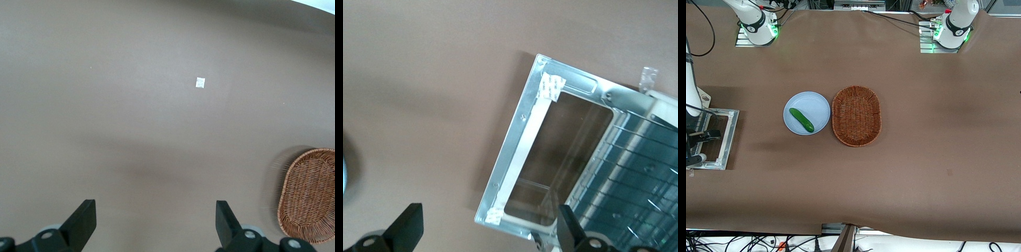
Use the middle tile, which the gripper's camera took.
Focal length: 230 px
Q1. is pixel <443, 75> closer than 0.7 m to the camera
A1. Yep.

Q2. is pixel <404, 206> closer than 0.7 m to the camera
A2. Yep.

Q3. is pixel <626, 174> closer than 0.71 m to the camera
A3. Yep.

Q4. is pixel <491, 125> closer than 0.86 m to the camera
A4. Yep.

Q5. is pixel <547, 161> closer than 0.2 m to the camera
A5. Nope.

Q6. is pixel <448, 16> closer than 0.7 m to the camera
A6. Yep.

